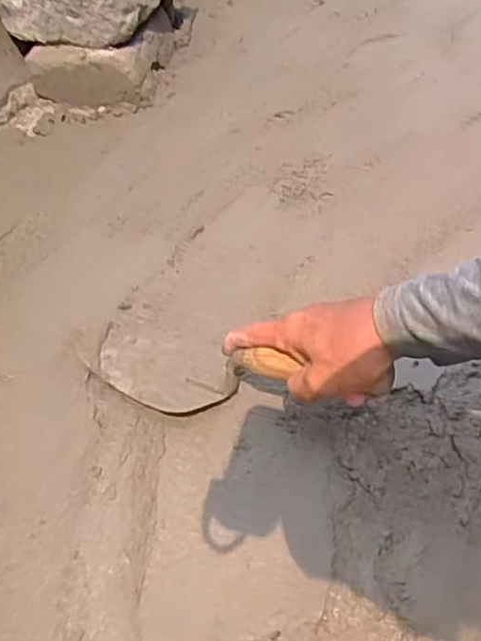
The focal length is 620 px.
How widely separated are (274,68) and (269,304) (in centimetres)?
45.9

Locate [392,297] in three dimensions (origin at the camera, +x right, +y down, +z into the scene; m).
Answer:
(0.101, -0.015, 0.411)

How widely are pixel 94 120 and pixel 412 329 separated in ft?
2.15

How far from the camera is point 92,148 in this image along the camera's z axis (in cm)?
84.6

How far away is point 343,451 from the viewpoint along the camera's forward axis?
508 mm

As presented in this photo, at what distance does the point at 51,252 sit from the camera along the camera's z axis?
2.298 feet

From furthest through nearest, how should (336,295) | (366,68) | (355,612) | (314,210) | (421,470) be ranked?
(366,68), (314,210), (336,295), (421,470), (355,612)

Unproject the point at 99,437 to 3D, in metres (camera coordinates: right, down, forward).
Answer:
(-0.119, 0.099, 0.535)

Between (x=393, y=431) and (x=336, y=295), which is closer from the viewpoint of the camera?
(x=393, y=431)

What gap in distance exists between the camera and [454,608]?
435mm

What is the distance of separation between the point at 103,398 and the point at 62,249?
21.9cm

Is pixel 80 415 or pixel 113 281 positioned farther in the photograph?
pixel 113 281

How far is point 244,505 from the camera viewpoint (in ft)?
1.61

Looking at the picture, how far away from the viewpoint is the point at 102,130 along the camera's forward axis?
872 mm

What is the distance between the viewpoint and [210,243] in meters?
0.68

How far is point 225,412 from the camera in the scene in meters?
0.55

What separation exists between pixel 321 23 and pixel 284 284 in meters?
0.62

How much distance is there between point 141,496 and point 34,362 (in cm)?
17.9

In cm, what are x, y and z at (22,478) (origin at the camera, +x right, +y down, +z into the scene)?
(-17.6, 12.8, 51.6)

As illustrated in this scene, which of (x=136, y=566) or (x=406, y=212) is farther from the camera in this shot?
(x=406, y=212)

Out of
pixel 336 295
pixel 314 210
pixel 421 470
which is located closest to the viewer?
pixel 421 470

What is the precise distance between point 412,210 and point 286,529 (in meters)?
0.39

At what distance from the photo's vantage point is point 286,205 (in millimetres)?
725
